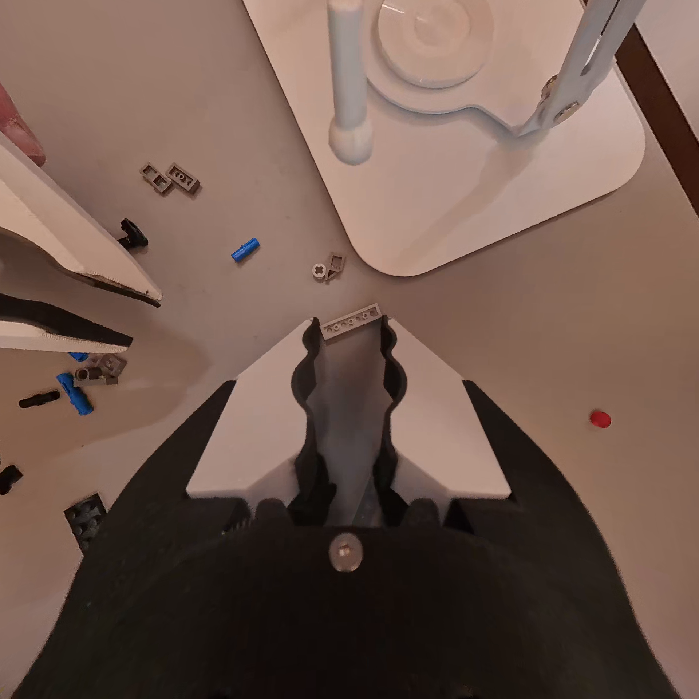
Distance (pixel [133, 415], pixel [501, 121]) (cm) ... 24.7
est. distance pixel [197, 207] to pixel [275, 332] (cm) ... 8.1
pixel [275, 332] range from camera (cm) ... 15.6
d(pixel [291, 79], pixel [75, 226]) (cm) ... 14.0
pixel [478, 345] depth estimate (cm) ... 15.5
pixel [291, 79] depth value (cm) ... 16.0
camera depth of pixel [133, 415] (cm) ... 15.3
